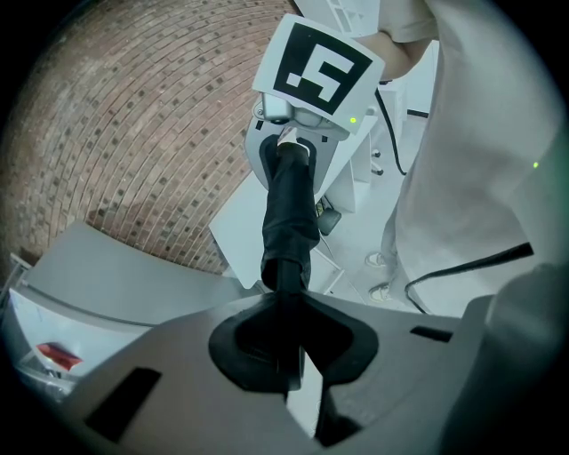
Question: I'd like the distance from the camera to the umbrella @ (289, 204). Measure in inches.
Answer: Maybe 5.7 inches.

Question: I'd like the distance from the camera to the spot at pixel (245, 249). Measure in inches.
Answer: Maybe 26.9 inches.

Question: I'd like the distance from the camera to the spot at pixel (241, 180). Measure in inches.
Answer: Maybe 39.5 inches.

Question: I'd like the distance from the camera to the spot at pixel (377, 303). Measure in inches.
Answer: Maybe 34.3 inches.

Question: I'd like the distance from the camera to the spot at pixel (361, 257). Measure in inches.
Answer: Maybe 42.7 inches.

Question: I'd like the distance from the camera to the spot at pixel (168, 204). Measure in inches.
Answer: Maybe 27.3 inches.

